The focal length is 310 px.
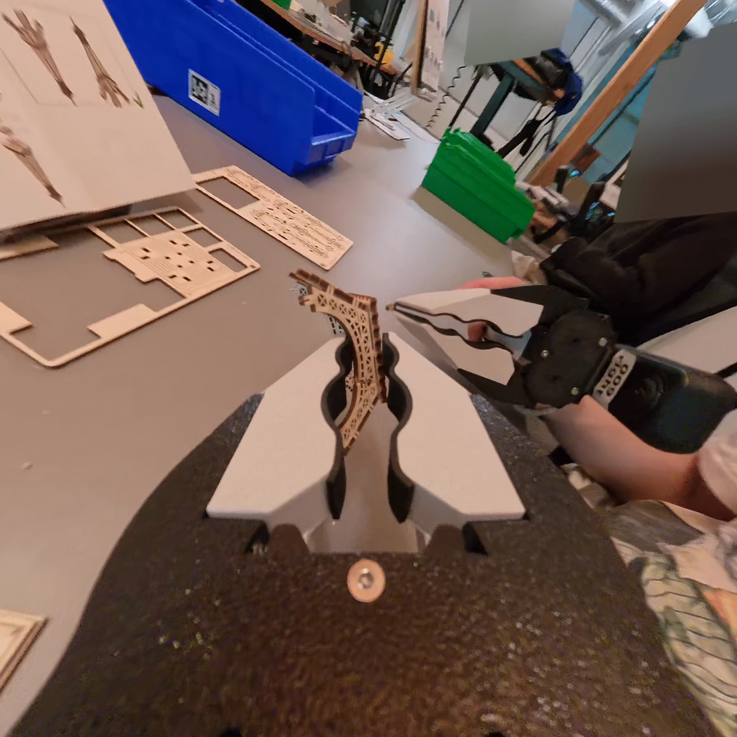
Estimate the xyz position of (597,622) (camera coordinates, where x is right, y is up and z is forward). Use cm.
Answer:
(3.6, -4.0, 4.9)

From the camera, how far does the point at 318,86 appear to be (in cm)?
50.9

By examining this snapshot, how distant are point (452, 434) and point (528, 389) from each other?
0.601 ft

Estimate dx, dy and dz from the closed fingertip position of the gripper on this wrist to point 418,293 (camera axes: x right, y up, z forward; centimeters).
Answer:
(6.4, 8.2, 24.2)

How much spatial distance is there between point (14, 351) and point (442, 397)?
0.673 feet

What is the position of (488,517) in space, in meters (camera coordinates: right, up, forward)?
(0.025, -0.031, 0.063)

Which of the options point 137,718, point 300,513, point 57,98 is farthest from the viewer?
point 57,98

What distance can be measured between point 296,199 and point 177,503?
0.415 m

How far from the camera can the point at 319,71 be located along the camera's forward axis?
1.635 feet

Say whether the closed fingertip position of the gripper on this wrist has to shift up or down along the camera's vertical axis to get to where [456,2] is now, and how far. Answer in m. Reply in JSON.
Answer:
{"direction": "up", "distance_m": 5.869}

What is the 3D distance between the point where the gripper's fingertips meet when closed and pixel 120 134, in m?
0.246

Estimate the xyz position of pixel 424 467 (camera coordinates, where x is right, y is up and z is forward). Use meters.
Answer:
(0.013, -0.024, 0.073)

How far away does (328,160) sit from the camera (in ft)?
1.699

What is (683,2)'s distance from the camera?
2.308 m

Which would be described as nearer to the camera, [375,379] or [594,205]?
[375,379]

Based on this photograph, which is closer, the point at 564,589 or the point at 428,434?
the point at 564,589

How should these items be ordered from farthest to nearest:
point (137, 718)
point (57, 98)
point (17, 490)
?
point (57, 98)
point (17, 490)
point (137, 718)

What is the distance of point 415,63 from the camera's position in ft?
2.752

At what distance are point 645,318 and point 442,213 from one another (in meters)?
0.633

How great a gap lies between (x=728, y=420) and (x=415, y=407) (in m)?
1.906

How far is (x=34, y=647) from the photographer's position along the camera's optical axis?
0.338 ft

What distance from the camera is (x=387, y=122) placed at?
1.083m

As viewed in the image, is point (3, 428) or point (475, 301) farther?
point (475, 301)

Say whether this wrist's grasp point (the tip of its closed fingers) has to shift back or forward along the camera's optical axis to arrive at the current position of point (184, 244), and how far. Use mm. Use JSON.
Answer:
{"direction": "forward", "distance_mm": 96}

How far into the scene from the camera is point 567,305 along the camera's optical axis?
0.217 meters

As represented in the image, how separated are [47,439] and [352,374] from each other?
0.138 metres

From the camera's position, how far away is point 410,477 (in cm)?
7.1
